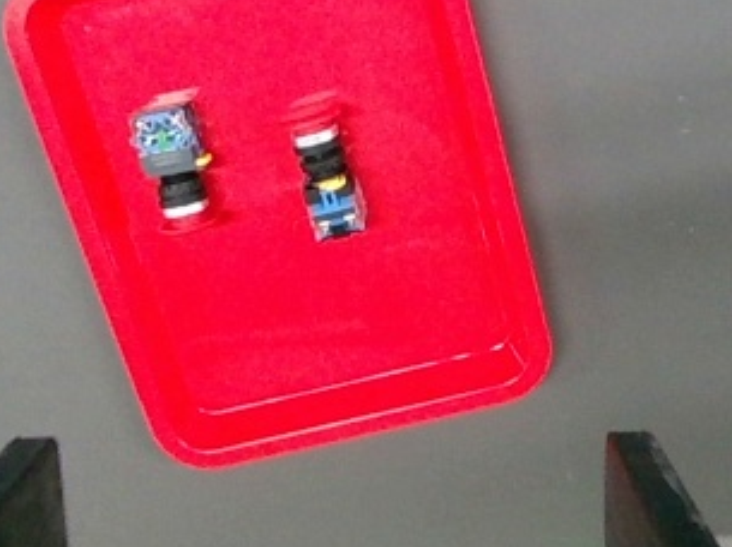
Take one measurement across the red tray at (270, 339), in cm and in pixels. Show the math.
Actual size: about 26.8 cm
Edge pixels: (80, 240), (496, 123)
Size in pixels = sqrt((496 - 80)^2 + (240 - 123)^2) = 432 px
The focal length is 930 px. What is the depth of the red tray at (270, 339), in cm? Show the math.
Depth = focal length * actual size / size in pixels = 930 * 26.8 / 432 = 57.7 cm
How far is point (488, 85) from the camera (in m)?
0.548
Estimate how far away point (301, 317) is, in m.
0.615
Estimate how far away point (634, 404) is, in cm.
62.7
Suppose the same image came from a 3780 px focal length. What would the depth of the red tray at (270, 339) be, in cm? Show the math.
Depth = focal length * actual size / size in pixels = 3780 * 26.8 / 432 = 234.5 cm
